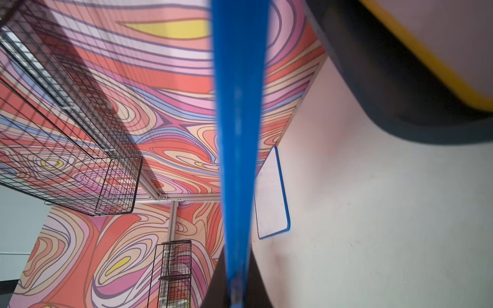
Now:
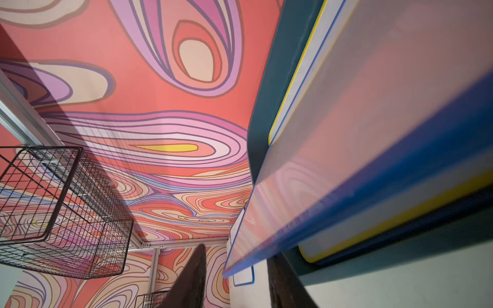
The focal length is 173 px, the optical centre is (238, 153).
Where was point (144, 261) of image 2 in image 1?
[162, 213]
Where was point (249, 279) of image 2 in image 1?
[284, 226]
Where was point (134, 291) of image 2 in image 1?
[154, 240]
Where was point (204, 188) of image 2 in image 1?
hidden
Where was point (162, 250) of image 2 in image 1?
[180, 203]
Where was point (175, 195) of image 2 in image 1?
[189, 129]
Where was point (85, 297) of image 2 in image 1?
[107, 243]
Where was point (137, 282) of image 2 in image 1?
[157, 232]
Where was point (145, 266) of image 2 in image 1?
[163, 217]
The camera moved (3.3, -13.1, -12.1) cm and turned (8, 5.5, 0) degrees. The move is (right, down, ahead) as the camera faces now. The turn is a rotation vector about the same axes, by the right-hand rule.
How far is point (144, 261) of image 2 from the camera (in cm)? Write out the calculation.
Same point in image 1: (162, 213)
Lens distortion: small, but non-square pixels can throw off triangulation
Depth by eye ≈ 88.8 cm
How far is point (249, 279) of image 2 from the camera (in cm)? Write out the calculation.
Same point in image 1: (284, 226)
Lens distortion: small, but non-square pixels can throw off triangulation
Depth by eye ≈ 53.9 cm
